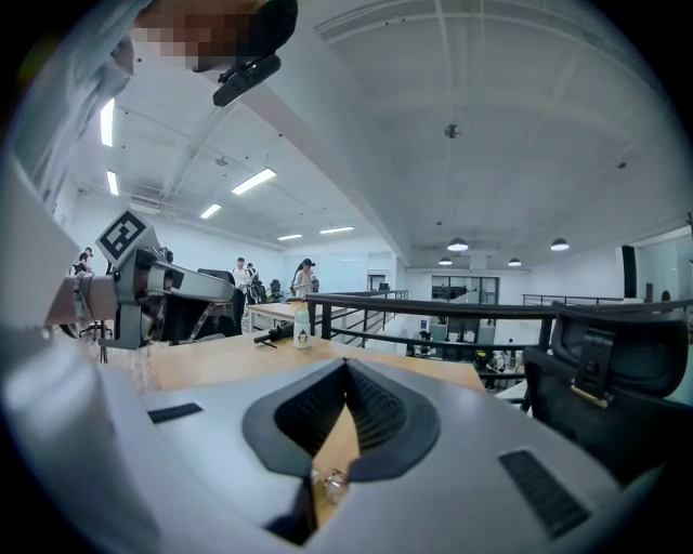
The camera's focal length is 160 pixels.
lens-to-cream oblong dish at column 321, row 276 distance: not in view
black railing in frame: true
